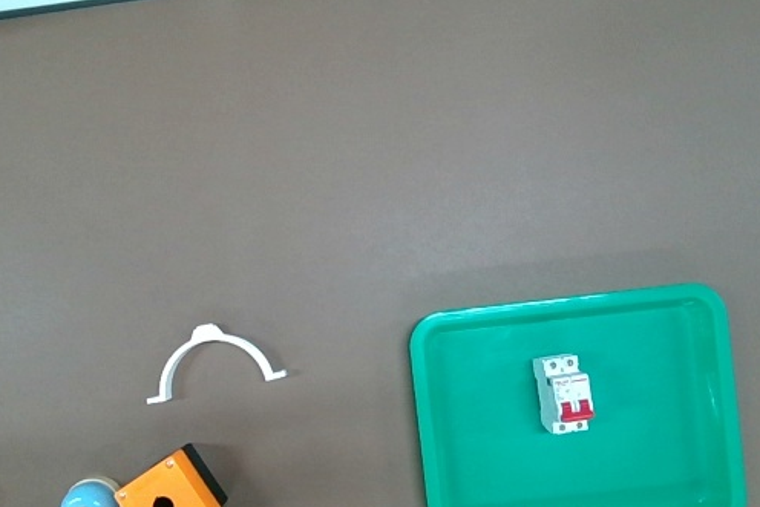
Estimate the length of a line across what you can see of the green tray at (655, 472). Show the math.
Real size ≈ 33.4 cm
Edge pixels: (420, 440), (736, 404)
Size in the image = √((736 − 420)² + (440 − 404)²) = 318 px
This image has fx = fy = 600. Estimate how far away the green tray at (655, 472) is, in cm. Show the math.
Distance = focal length × real size / size in the image = 600 × 33.4 / 318 = 63.0 cm
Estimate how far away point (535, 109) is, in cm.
64.0
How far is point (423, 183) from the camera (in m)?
0.645
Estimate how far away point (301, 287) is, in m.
0.650
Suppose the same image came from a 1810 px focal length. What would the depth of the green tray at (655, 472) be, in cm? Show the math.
Distance = focal length × real size / size in the image = 1810 × 33.4 / 318 = 190.1 cm
